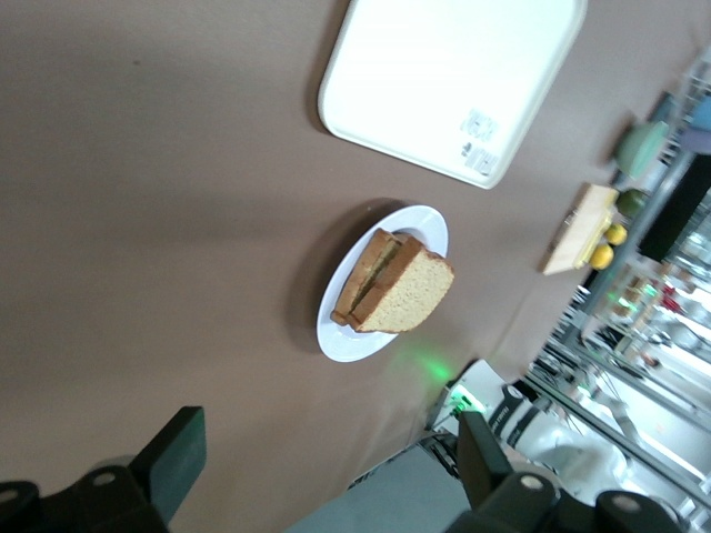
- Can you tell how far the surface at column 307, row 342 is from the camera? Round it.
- 53 cm
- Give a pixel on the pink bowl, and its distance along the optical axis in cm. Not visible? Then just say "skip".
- skip
